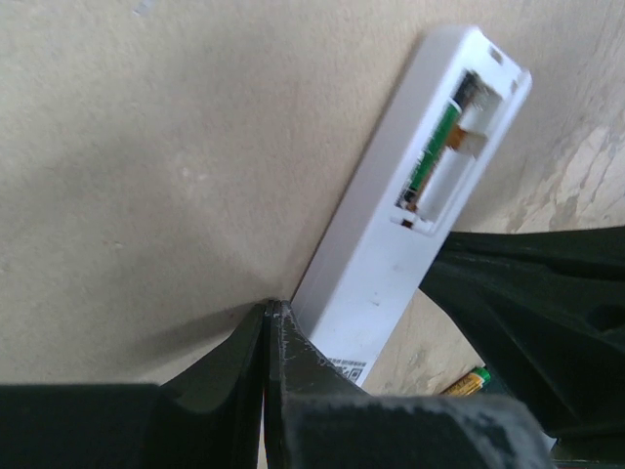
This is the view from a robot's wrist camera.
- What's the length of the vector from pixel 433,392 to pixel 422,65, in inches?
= 7.4
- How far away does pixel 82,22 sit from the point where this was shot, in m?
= 0.088
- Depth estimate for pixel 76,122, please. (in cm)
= 9.5
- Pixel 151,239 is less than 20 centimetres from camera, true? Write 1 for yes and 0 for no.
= 1
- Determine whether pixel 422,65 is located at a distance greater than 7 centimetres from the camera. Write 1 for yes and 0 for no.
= 1
